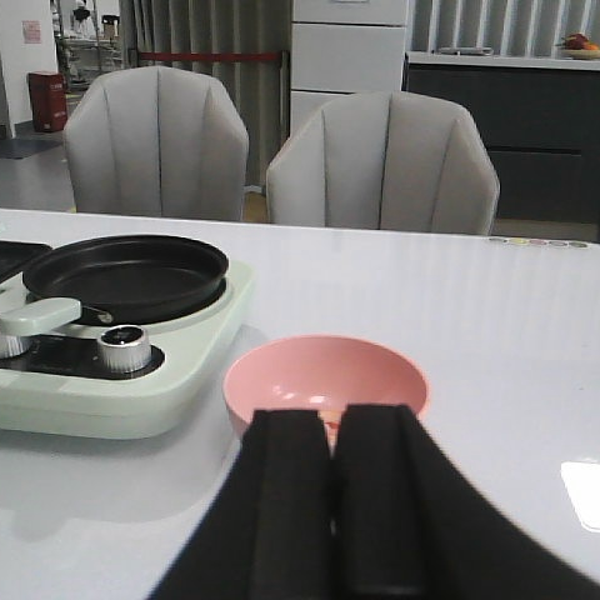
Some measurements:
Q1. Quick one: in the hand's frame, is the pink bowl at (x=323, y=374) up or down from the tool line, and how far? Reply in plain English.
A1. Go 14.3 centimeters down.

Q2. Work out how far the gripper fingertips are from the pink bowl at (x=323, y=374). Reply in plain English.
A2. Close to 32.5 centimeters.

